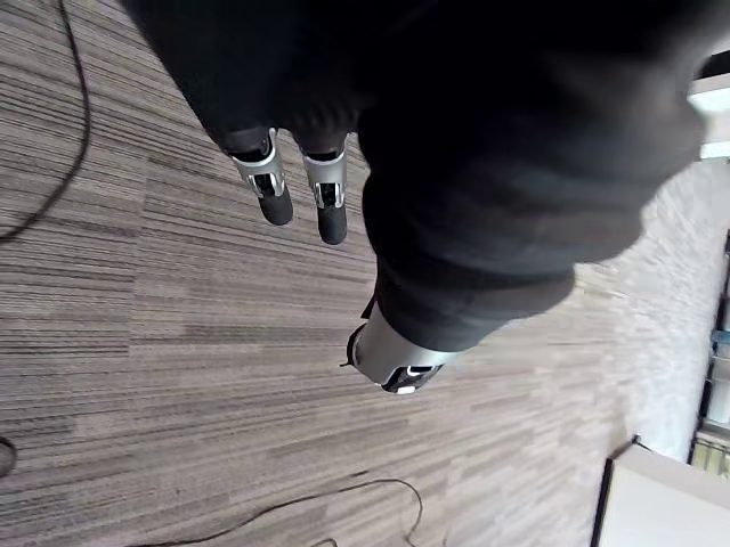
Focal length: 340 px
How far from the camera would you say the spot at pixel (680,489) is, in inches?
78.7 inches

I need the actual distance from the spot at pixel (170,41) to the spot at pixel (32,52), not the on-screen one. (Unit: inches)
21.3 inches

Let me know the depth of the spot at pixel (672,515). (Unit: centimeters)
198.5 centimeters

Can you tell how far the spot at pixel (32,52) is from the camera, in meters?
0.393 meters

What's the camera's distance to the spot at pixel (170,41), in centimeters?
6.5 centimeters

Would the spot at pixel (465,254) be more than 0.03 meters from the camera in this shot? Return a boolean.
true

